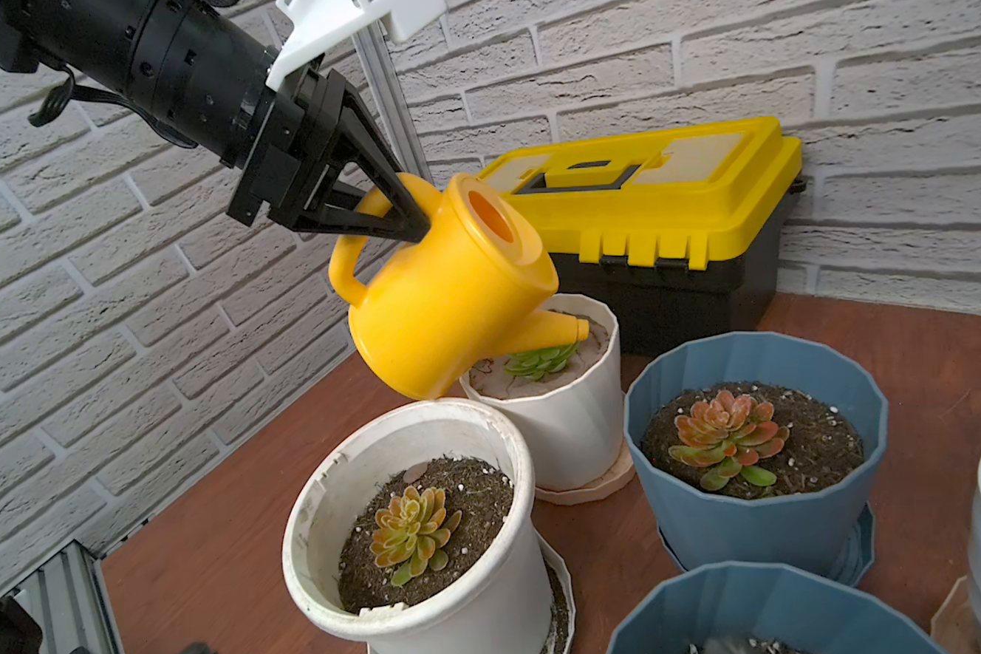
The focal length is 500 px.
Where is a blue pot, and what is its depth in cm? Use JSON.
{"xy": [773, 602], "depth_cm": 23.6}
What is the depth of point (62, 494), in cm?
65.8
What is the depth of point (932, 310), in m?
0.457
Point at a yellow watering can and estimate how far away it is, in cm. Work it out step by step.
Pixel: (448, 307)
Opposite edges: (348, 313), (539, 238)
Apparent span = sqrt((539 - 348)**2 + (313 - 238)**2) = 205 px
True span ~ 14.0 cm
Distance = focal length * true span / apparent span = 500 * 14.0 / 205 = 34.1 cm
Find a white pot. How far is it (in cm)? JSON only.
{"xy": [458, 642], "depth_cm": 28.8}
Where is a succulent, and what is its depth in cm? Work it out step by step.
Pixel: (414, 525)
Opposite edges: (376, 563), (445, 510)
Apparent span = sqrt((445 - 376)**2 + (563 - 510)**2) = 87 px
True span ~ 5.6 cm
Distance = focal length * true span / apparent span = 500 * 5.6 / 87 = 32.2 cm
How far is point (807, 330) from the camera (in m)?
0.493
